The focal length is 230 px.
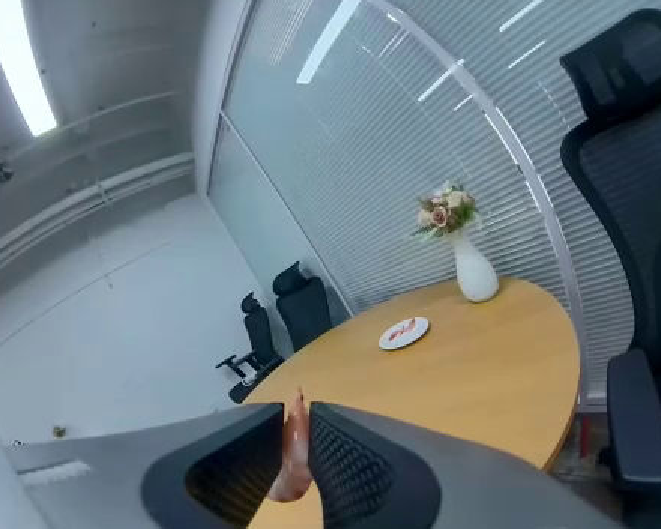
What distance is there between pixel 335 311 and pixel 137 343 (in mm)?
1909

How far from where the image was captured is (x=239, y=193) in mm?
1719

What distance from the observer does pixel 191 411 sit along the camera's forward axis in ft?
5.440

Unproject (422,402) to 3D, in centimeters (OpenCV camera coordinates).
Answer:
(16.8, 23.4, 34.6)

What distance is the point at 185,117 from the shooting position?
5.760ft

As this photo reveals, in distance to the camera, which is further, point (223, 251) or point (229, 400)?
point (223, 251)

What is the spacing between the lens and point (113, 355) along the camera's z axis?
1.441 metres

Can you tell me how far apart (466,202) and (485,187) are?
255 mm

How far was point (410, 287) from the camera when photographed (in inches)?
40.81

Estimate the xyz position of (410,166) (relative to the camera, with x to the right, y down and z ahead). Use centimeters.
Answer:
(29.5, -35.9, 80.1)

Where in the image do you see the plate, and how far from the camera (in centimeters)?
[404, 332], 62.3 centimeters

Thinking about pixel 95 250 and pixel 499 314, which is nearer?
pixel 499 314

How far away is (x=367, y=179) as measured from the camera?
94.9cm

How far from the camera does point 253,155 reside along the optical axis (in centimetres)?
136.2

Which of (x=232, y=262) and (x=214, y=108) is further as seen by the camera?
(x=232, y=262)

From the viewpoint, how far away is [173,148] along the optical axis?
2.132m

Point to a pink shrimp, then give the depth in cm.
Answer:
[295,456], 8.3 cm

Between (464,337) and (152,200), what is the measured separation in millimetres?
2966

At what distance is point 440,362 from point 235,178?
5.899 ft
